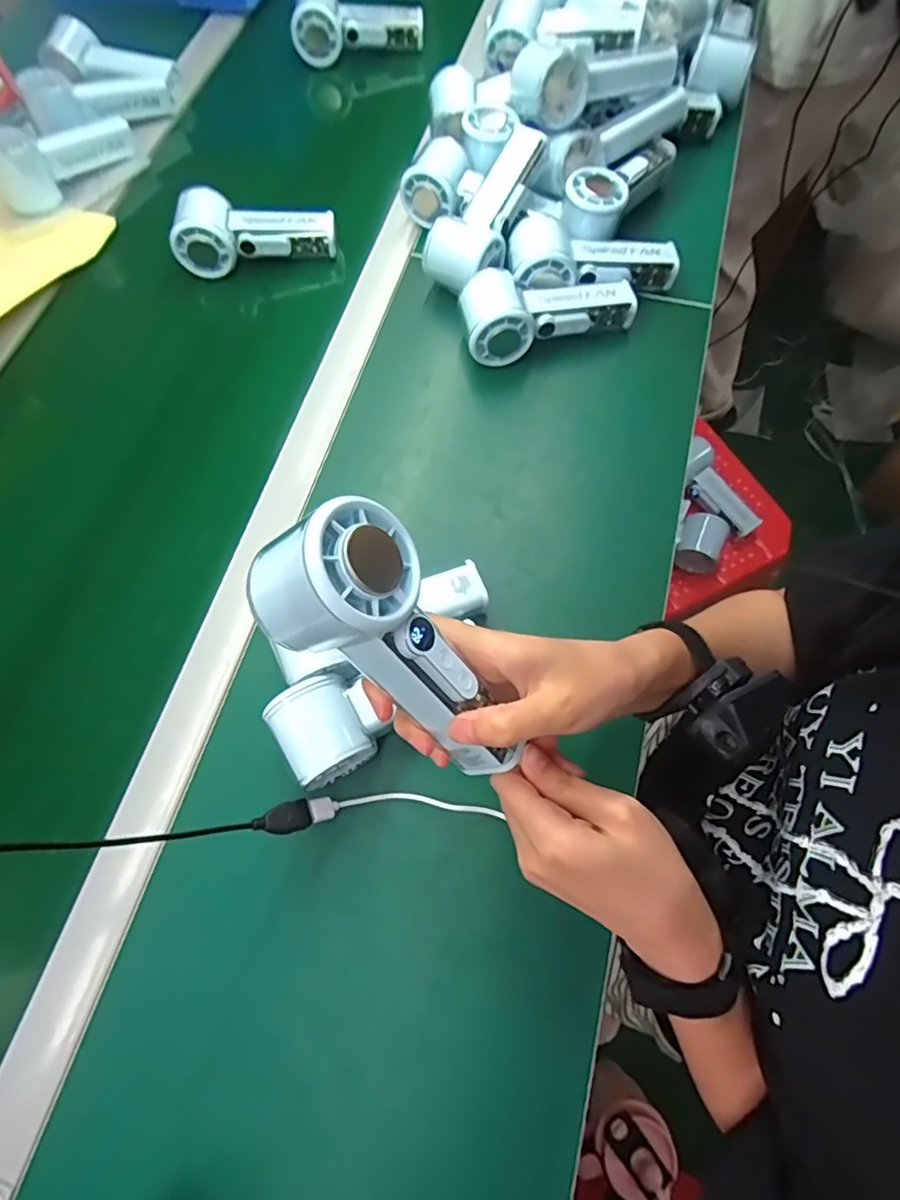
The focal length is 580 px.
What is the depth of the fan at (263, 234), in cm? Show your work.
Opposite edges: (172, 224), (335, 257)
Physical span ≈ 16.3 cm
Span in the image = √((335 - 172)² + (257 - 224)²) = 166 px
Depth = focal length × physical span / span in the image = 580 × 16.3 / 166 = 57.0 cm
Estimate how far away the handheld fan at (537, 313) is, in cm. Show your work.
Opposite edges: (466, 337), (632, 287)
Physical span ≈ 15.1 cm
Span in the image = √((632 - 466)² + (337 - 287)²) = 173 px
Depth = focal length × physical span / span in the image = 580 × 15.1 / 173 = 50.6 cm
